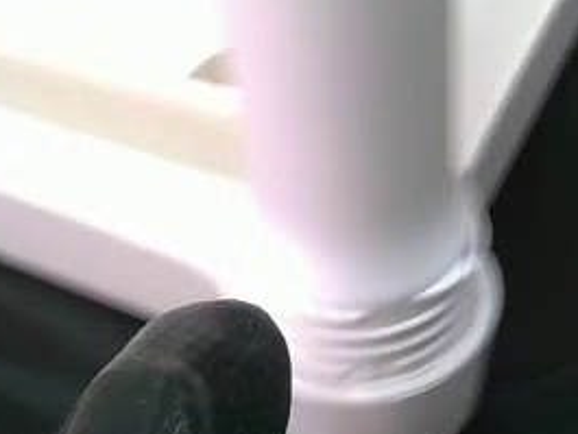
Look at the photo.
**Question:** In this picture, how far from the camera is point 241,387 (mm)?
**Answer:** approximately 89 mm

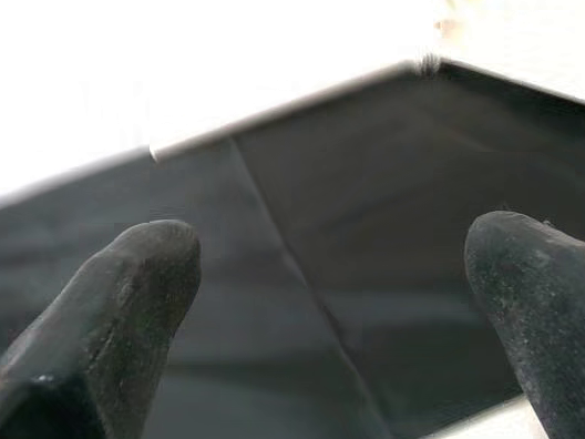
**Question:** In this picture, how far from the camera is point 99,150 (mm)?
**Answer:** approximately 601 mm

